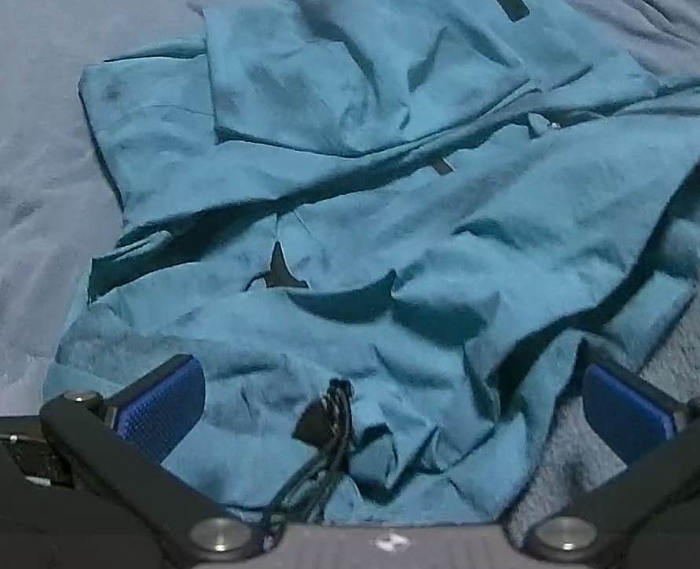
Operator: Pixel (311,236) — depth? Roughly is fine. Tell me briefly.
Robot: The depth is 49 cm.
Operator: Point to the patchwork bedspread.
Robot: This image doesn't seem to have a patchwork bedspread in it.
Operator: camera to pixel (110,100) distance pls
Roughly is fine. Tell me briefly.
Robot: Around 60 cm.
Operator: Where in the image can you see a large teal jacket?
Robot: (378,185)
